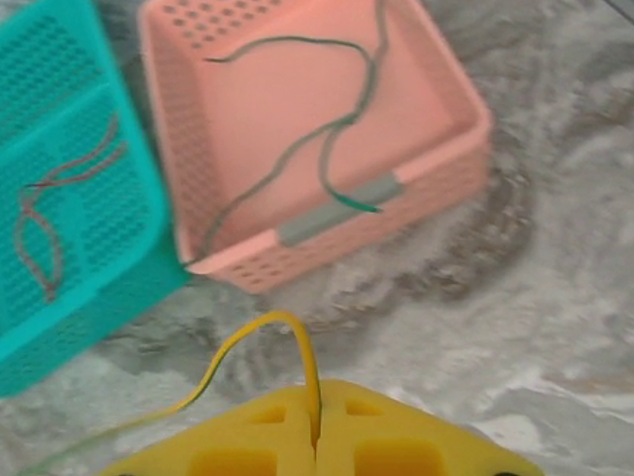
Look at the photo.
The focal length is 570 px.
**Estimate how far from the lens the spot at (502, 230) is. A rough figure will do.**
39 centimetres

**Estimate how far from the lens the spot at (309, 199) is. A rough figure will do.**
45 centimetres

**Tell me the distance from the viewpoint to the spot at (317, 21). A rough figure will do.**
53 centimetres

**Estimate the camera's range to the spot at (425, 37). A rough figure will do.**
39 centimetres

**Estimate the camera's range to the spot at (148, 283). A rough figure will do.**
41 centimetres

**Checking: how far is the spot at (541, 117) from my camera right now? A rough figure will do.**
41 centimetres

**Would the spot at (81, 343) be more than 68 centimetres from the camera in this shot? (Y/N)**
N

